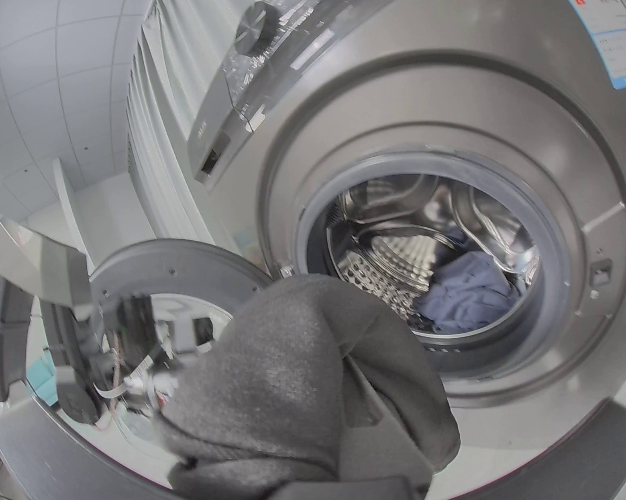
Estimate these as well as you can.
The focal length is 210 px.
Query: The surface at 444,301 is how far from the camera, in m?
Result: Around 0.365 m
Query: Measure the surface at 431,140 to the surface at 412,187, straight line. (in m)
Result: Around 0.310 m
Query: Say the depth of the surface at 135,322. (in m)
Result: Around 0.157 m
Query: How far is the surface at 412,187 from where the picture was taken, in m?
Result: Around 0.410 m
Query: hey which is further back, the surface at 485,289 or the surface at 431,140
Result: The surface at 485,289
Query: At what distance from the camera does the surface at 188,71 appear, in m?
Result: Around 0.853 m
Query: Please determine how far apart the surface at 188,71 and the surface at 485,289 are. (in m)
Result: Around 1.624 m
